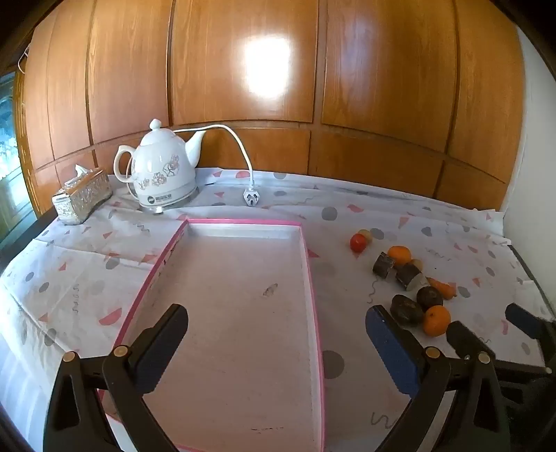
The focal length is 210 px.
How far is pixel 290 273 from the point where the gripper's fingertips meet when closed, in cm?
14.2

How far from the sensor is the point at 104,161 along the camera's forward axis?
53.2 cm

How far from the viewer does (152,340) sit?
0.230 ft

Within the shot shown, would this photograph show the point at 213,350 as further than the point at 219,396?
Yes

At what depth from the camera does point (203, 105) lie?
43.0 centimetres

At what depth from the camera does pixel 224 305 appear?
0.744 ft

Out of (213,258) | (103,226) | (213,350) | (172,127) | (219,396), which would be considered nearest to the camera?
(219,396)

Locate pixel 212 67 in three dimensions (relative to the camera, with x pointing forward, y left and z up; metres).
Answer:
(0.369, 0.152, 0.419)

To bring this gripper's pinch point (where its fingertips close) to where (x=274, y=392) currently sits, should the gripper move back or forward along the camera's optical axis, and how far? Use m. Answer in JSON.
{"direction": "forward", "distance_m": 0.021}

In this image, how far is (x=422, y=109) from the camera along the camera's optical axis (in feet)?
1.191

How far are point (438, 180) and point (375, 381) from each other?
1.881 ft

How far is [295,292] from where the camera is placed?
24.6cm

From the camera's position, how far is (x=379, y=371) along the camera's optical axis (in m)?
0.165

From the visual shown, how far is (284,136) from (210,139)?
18.8 cm

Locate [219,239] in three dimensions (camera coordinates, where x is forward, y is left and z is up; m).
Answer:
(0.325, 0.087, 0.004)

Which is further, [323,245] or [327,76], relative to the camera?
[327,76]

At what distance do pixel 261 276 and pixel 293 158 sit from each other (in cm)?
34.7

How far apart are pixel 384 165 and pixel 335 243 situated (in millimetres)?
303

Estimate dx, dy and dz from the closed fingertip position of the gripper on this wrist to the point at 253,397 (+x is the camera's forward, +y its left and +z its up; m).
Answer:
(0.016, 0.018, -0.098)

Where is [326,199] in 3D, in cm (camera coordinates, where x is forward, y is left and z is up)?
(44.9, -10.9, 9.4)

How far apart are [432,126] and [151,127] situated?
67.2cm

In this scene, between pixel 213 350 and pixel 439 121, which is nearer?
pixel 213 350

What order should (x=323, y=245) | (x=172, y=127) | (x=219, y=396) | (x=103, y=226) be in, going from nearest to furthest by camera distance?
(x=219, y=396), (x=323, y=245), (x=103, y=226), (x=172, y=127)

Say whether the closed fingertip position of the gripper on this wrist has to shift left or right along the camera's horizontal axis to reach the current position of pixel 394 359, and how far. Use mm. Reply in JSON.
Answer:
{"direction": "right", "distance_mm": 51}

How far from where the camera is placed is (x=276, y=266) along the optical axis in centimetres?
28.0

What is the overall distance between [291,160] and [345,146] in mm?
140

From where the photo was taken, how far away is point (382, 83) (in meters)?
0.351
